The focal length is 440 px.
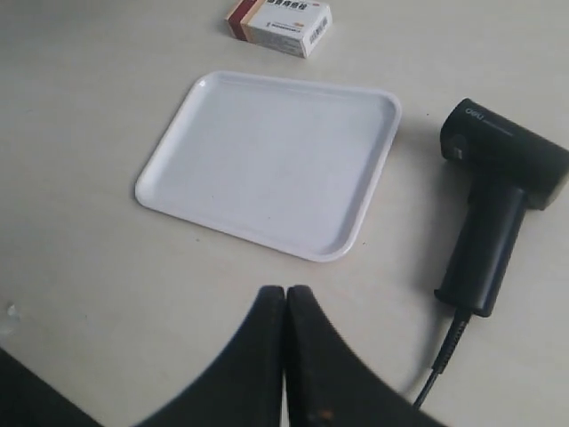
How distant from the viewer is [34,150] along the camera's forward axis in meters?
0.593

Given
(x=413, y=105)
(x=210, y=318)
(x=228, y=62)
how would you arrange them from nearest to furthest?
(x=210, y=318)
(x=413, y=105)
(x=228, y=62)

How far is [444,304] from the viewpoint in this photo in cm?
34.7

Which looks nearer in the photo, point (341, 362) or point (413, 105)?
point (341, 362)

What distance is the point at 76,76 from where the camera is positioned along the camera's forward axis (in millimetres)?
640

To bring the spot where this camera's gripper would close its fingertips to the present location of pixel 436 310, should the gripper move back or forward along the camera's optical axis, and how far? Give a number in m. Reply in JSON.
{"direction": "forward", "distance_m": 0.227}

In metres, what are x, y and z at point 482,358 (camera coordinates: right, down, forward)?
(0.145, 0.119, 0.323)

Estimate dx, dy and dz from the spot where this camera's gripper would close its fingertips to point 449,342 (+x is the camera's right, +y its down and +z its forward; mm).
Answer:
(120, 73, 203)

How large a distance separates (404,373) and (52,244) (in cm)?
40.4

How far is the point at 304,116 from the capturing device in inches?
18.82

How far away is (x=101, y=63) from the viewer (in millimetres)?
635

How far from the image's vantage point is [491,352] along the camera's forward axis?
0.323m

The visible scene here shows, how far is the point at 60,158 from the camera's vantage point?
57.0 cm

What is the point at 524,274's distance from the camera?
13.40 inches

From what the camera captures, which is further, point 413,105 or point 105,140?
point 105,140

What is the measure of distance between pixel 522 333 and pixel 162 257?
12.90 inches

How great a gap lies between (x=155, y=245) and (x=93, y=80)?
30.1 cm

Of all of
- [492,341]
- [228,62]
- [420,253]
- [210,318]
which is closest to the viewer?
[492,341]

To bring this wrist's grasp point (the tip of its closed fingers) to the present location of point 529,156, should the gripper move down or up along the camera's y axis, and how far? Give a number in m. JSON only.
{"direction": "up", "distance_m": 0.063}

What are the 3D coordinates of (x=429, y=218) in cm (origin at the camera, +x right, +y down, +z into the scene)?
(12.8, 1.9, 38.4)

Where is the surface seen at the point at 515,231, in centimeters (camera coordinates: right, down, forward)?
(17.3, 2.6, 32.9)

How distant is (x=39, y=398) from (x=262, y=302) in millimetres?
427

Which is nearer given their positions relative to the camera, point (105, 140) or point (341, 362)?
point (341, 362)

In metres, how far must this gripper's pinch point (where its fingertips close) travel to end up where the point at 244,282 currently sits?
0.296

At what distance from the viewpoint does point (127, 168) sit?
0.524 meters

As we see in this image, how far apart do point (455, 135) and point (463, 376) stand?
18.1cm

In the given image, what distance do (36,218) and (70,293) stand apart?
0.124 metres
